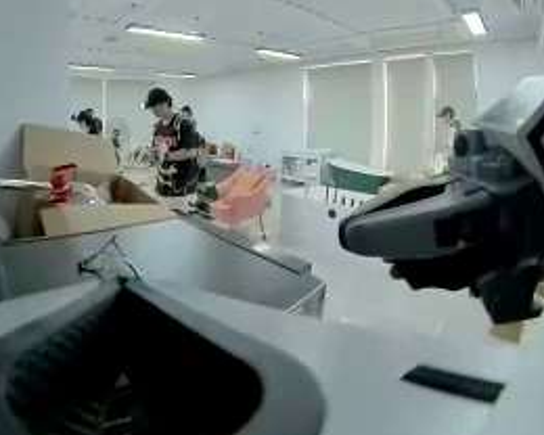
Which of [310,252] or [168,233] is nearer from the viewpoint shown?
[168,233]

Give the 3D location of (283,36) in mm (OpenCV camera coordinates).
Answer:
(403, -2995, 5072)

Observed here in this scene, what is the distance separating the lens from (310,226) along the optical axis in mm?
3984

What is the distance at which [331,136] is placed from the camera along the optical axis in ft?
22.120

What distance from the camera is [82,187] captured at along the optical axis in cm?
107.2

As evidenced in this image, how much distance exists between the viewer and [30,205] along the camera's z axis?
3.129 feet

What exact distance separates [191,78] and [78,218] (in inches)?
266.51

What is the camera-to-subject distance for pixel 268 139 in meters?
6.816

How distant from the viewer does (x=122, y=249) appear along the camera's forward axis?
0.736m

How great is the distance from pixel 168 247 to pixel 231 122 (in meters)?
6.460

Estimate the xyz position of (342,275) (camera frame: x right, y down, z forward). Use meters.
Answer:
(0.702, 0.570, 3.478)

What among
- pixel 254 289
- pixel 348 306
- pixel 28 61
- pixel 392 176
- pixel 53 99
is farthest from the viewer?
pixel 392 176

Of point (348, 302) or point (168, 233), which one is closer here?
point (168, 233)

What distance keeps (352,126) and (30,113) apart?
6139 mm

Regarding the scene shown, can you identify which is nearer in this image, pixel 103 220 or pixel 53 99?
pixel 103 220

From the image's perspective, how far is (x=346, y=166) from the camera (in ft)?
21.162

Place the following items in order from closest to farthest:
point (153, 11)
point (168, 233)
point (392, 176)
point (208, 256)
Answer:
point (208, 256)
point (168, 233)
point (153, 11)
point (392, 176)

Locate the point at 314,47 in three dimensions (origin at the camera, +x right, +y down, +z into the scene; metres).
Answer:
(0.984, -3.002, 5.590)

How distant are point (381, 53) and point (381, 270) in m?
4.364

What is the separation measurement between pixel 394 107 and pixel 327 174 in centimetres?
177.8

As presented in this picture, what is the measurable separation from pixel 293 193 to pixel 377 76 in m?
3.605

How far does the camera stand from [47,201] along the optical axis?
91.1cm

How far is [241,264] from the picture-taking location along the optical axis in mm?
777
